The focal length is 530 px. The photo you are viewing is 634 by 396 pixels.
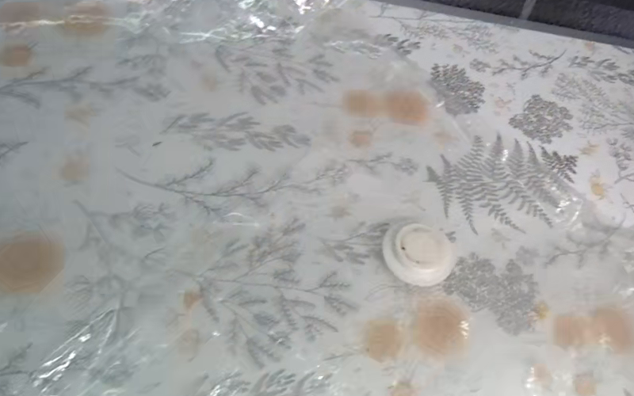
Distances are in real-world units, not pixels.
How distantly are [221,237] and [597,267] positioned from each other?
0.990 ft

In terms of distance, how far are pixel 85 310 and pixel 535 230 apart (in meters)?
0.328

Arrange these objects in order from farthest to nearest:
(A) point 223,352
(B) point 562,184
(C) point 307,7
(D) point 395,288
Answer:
(C) point 307,7 > (B) point 562,184 > (D) point 395,288 > (A) point 223,352

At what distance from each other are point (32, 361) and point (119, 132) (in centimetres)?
16.0

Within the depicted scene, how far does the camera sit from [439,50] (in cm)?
52.9

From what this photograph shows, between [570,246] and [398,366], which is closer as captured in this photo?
[398,366]

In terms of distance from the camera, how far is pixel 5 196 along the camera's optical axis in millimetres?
406

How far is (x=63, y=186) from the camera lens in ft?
1.353

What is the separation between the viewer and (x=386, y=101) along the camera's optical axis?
0.486 m

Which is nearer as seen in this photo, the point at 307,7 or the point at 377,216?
the point at 377,216

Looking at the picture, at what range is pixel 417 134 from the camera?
1.541 ft

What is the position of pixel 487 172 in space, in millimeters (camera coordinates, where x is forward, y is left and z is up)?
(456, -154, 21)

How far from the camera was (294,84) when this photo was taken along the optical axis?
1.588 ft

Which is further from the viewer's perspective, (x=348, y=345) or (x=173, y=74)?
(x=173, y=74)

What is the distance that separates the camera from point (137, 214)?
406 mm

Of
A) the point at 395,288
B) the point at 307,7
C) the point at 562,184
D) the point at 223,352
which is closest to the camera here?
the point at 223,352

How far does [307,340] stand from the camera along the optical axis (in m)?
0.366

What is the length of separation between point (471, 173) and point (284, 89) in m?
0.175

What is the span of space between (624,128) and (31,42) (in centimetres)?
53.3

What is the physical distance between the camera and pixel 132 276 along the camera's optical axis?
38.2 cm

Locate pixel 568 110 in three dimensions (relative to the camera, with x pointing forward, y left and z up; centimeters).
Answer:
(50.6, -25.9, 8.5)

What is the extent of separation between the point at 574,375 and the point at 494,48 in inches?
12.90

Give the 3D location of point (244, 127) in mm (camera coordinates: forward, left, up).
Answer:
(455, 51, 53)
